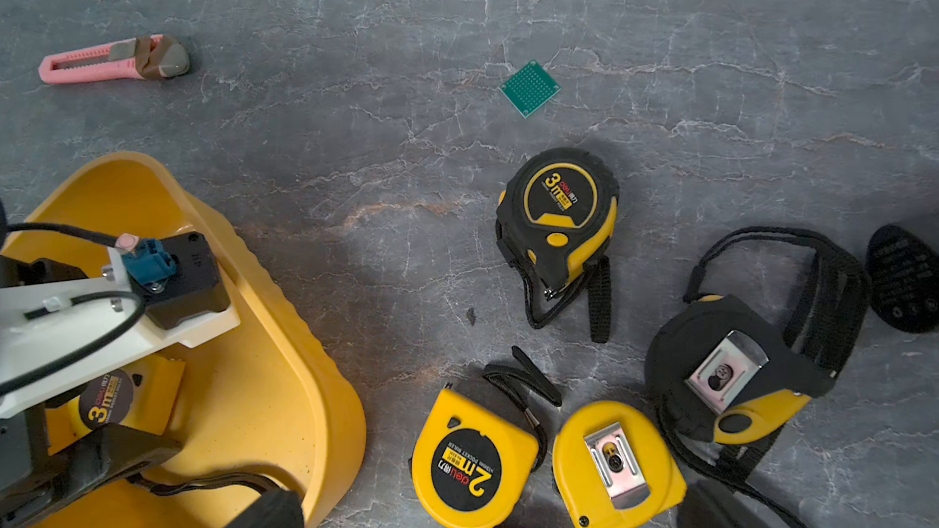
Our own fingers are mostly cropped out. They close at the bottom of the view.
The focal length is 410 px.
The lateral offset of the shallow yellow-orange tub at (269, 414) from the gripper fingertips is 14 centimetres left.
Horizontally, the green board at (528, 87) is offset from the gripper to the right.
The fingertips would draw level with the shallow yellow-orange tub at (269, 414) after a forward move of 13 centimetres.
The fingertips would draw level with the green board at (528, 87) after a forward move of 24 centimetres.
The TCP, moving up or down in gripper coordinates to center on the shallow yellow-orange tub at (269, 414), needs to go 9 centimetres down.
